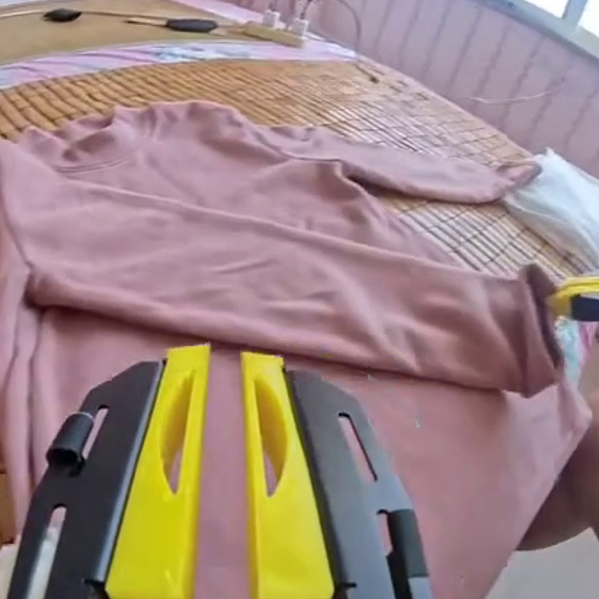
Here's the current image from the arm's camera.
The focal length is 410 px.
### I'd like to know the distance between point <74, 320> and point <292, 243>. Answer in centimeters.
26.9 cm

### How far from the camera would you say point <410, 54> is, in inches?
84.1 in

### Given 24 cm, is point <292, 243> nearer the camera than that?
Nope

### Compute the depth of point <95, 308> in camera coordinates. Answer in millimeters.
350 mm

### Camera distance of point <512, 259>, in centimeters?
68.3 cm

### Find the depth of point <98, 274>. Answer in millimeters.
384 mm

